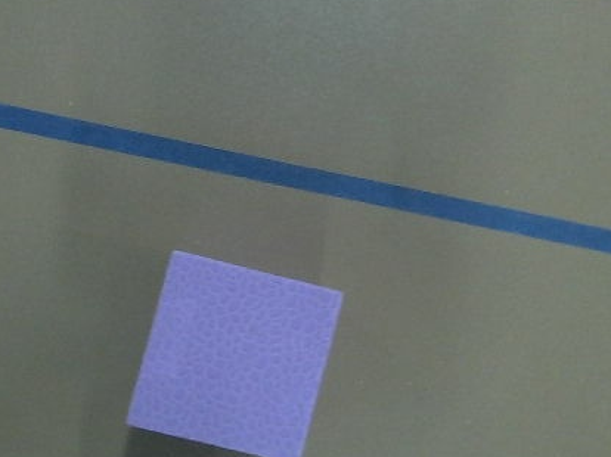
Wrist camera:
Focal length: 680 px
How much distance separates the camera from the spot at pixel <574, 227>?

12.1 inches

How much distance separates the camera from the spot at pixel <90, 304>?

11.0 inches

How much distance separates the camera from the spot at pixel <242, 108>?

11.5 inches

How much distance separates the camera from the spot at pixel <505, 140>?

12.0 inches

